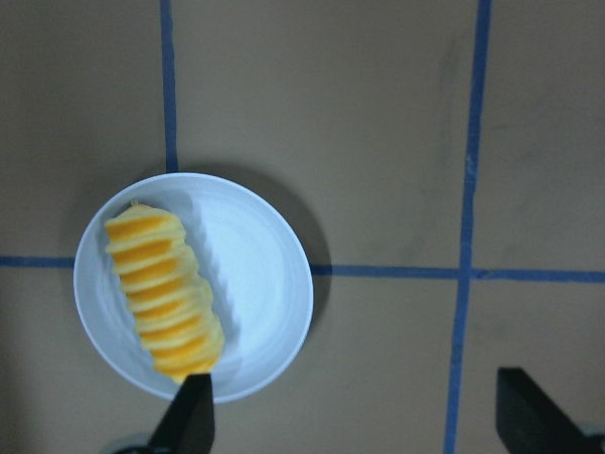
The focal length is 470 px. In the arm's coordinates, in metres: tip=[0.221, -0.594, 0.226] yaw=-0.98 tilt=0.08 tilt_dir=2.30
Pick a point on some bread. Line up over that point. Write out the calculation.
Bread: at (179, 330)
Going straight down, the gripper lands at: (354, 245)
Error right in the image ~ -0.140 m
Error up in the image ~ -0.060 m
Image right, in the arm's axes = (cos(yaw), sin(yaw)) = (cos(-0.98), sin(-0.98)) = (0.557, -0.830)
Image up, in the arm's axes = (-sin(yaw), cos(yaw)) = (0.830, 0.557)
Move = error right * image right + error up * image up = -0.140 * (0.557, -0.830) + (-0.060) * (0.830, 0.557) = (-0.128, 0.083) m
Goal = tip + move = (0.221, -0.594) + (-0.128, 0.083) = (0.093, -0.511) m
Distance to move = sqrt((-0.128)**2 + 0.083**2) = 0.153 m
Lined up already (within 0.02 m)? 0.153 >= 0.02, so no
